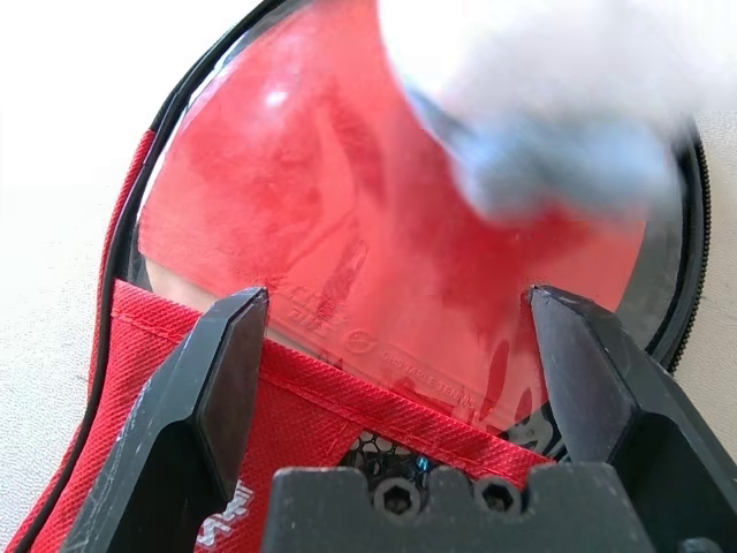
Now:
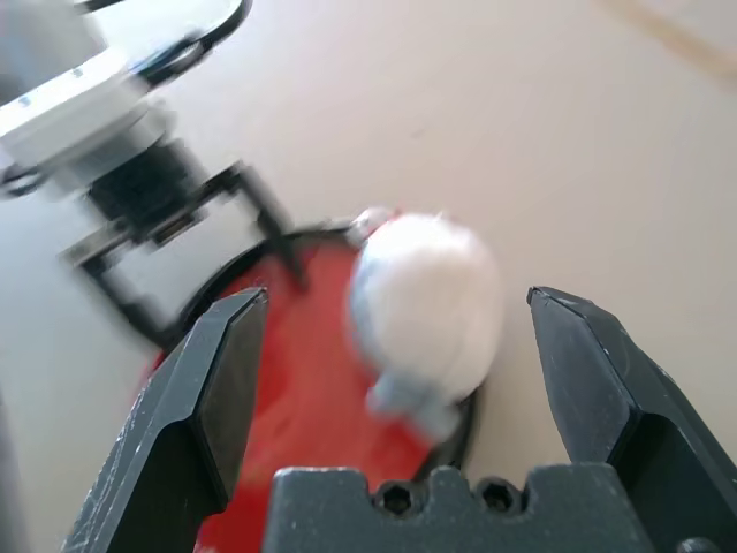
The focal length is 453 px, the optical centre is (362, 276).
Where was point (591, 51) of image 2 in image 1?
out of view
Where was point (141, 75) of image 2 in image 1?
out of view
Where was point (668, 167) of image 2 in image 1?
out of view
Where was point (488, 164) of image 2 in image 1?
out of view
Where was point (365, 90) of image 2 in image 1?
out of view
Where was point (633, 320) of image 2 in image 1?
out of view
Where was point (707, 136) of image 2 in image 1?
out of view
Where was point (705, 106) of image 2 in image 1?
out of view
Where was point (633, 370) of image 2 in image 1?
on the gripper
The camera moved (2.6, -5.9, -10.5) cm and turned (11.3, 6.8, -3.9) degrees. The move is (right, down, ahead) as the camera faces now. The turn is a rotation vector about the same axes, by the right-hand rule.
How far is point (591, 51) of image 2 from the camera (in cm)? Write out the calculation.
Same point in image 1: out of view, so can't triangulate
Depth by eye ≈ 45.9 cm
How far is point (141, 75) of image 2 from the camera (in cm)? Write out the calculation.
Same point in image 1: out of view, so can't triangulate
Depth by eye ≈ 17.4 cm
